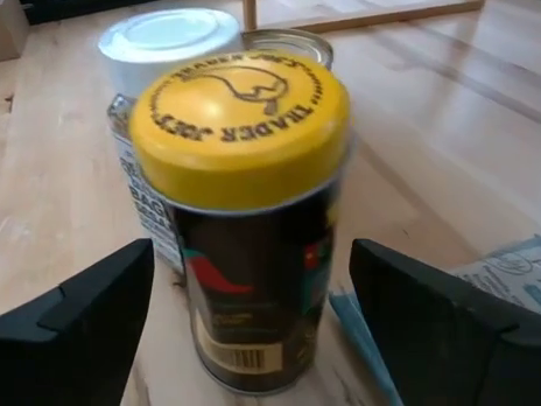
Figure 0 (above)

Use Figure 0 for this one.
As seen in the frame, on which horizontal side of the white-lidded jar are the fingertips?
Right
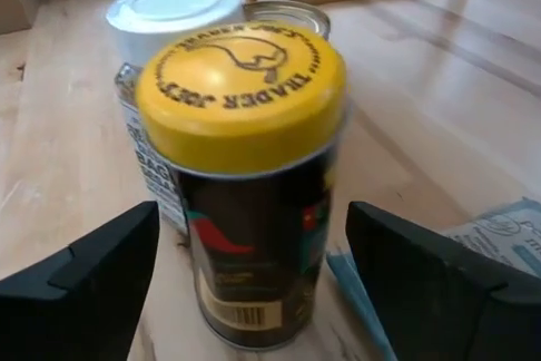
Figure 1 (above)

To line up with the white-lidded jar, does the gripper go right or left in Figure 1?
Left
